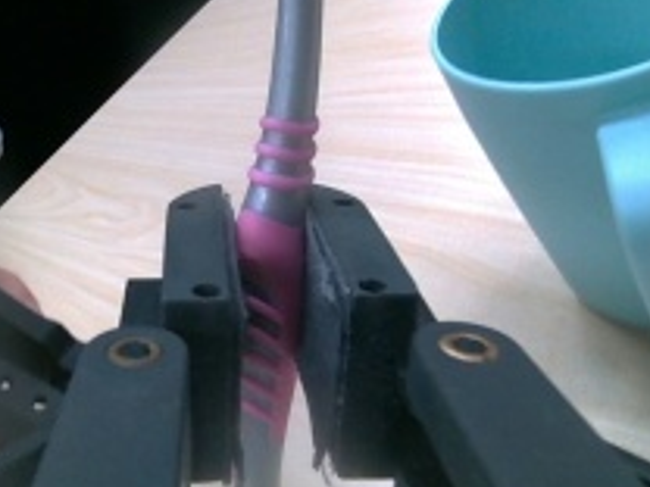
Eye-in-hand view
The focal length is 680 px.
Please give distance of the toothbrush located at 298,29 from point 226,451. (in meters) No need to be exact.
About 0.06 m, straight-line.
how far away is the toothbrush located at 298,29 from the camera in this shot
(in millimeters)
The toothbrush located at 298,29 sits about 92 mm away.
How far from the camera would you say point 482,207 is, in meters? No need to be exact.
Somewhere near 0.29 m.
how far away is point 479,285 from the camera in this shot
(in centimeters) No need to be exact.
Its depth is about 26 cm.
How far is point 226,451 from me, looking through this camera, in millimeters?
83 mm or so.
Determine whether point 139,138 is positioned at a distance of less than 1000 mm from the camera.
Yes.
